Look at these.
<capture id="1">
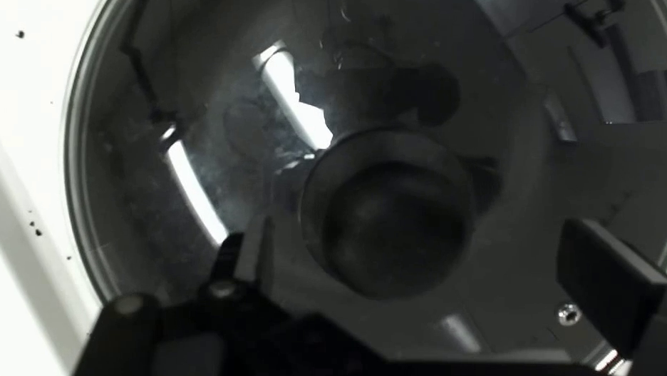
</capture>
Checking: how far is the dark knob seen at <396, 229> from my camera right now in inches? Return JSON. {"estimate_in": 5.7}
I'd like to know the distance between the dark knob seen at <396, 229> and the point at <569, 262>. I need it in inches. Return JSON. {"estimate_in": 2.2}
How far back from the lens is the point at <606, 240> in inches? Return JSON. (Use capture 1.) {"estimate_in": 5.7}
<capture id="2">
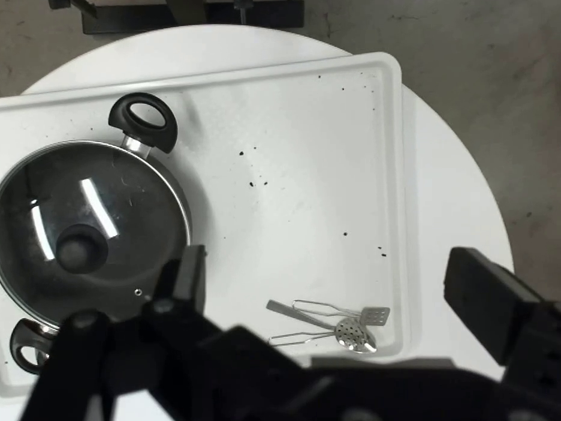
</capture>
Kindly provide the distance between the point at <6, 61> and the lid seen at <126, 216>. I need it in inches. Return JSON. {"estimate_in": 38.7}
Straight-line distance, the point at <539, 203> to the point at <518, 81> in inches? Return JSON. {"estimate_in": 15.3}
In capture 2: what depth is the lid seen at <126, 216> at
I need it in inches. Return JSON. {"estimate_in": 23.2}
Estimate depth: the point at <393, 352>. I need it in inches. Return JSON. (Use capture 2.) {"estimate_in": 26.7}
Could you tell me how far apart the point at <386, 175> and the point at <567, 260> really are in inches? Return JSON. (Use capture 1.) {"estimate_in": 2.5}
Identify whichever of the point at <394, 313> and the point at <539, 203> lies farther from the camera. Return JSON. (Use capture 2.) {"estimate": "point at <539, 203>"}
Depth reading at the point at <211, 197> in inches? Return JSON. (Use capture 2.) {"estimate_in": 24.2}
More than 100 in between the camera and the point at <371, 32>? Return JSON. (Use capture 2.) {"estimate": false}
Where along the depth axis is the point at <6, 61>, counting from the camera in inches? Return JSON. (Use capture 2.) {"estimate_in": 48.5}
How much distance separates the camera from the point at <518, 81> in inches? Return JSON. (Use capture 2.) {"estimate_in": 54.7}
